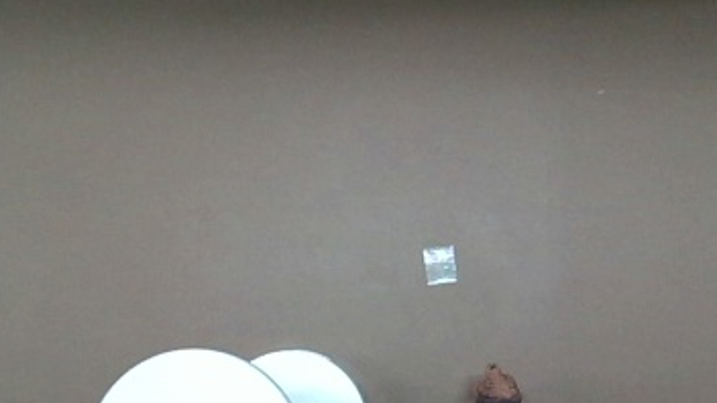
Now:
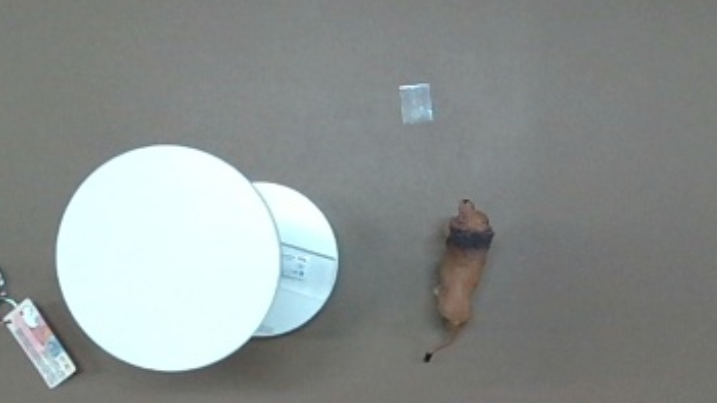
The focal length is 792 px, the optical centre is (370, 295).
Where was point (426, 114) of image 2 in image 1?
[450, 275]
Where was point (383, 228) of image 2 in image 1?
[412, 389]
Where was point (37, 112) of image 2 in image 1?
[74, 286]
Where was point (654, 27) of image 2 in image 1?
[672, 181]
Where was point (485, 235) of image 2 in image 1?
[513, 400]
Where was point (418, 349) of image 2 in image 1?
out of view
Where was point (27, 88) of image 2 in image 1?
[65, 263]
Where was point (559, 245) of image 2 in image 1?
[590, 400]
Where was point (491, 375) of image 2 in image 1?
out of view
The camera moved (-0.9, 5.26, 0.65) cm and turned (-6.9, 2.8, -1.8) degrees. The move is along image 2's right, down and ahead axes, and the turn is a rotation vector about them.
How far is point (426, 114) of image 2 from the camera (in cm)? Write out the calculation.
Same point in image 1: (450, 275)
Lens distortion: small
With the camera's turn undone = (450, 275) rotated by (6.9, -2.8, 1.8) degrees = (414, 181)
Disparity in y = 181 - 114 = 67 px
Pixels from centre = 181 - 295 = -114 px
Depth = (focal length × move down - pixels from centre × move ahead) / disparity = (792 × 5.26 - (-114) × 0.65) / 67 = (4165.92 - (-74.1)) / 67 = 4240.02 / 67 = 63.3 cm
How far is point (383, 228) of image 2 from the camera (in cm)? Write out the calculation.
Same point in image 1: (412, 389)
Lens distortion: small
With the camera's turn undone = (412, 389) rotated by (6.9, -2.8, 1.8) degrees = (372, 294)
Disparity in y = 294 - 228 = 66 px
Pixels from centre = 294 - 295 = -1 px
Depth = (focal length × move down - pixels from centre × move ahead) / disparity = (792 × 5.26 - (-1) × 0.65) / 66 = (4165.92 - (-0.65)) / 66 = 4166.57 / 66 = 63.1 cm
